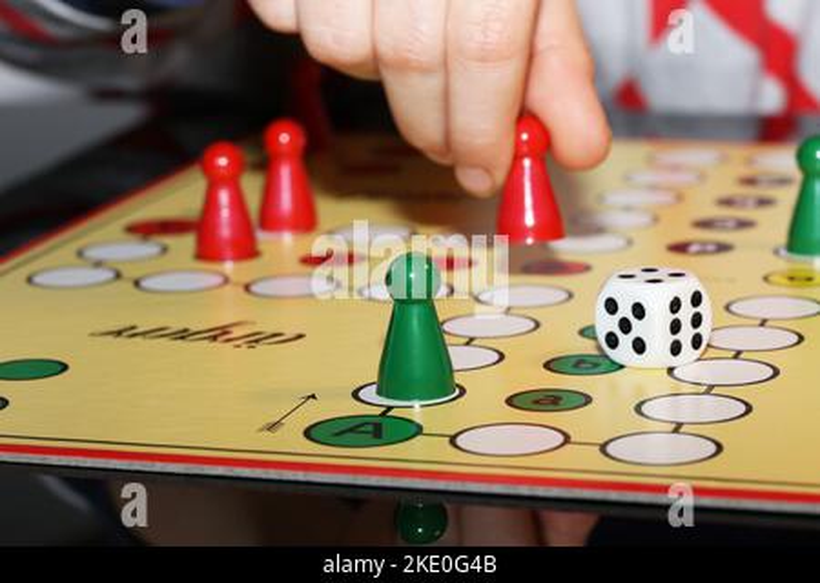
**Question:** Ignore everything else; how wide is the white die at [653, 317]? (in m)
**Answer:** roughly 0.016 metres

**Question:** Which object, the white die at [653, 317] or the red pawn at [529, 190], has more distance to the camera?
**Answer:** the red pawn

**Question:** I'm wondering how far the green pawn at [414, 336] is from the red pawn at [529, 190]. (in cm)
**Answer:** roughly 8.7 centimetres

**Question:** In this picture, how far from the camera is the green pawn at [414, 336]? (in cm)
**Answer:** roughly 38.5 centimetres

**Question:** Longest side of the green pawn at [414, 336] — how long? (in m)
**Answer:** roughly 0.023 metres

